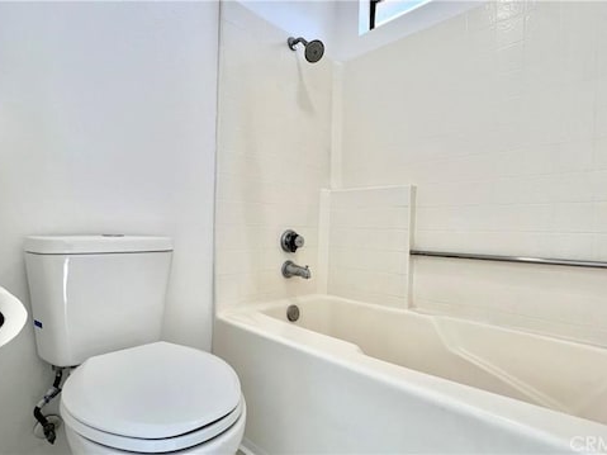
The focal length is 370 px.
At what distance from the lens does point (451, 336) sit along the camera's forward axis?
1.49 m

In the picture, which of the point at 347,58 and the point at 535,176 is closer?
the point at 535,176

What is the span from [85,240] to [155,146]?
1.60 ft

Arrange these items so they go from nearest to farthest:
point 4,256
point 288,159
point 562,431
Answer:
point 562,431 < point 4,256 < point 288,159

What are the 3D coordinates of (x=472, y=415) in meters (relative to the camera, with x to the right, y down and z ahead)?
(0.36, 0.40, 0.78)

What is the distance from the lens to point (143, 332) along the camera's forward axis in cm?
124

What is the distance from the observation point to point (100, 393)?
857mm

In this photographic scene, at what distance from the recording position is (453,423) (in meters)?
0.80

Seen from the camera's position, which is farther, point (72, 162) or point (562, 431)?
point (72, 162)

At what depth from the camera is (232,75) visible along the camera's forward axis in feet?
5.38

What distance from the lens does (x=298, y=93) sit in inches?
75.3

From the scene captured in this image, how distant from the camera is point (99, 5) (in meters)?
1.28

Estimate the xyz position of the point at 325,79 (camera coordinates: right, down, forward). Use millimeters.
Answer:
(119, -818, 2042)

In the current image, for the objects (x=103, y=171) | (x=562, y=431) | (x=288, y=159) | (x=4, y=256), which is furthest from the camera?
(x=288, y=159)

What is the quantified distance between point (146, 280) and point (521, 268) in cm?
139

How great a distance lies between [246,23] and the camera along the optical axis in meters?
1.68

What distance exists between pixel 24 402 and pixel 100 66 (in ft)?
3.66

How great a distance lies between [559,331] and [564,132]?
2.41 ft

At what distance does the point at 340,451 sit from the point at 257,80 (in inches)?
59.7

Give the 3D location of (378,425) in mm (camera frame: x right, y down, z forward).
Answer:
(190, 502, 939)

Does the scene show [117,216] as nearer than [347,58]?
Yes

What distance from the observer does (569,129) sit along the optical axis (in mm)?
1351

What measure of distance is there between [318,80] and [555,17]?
107cm
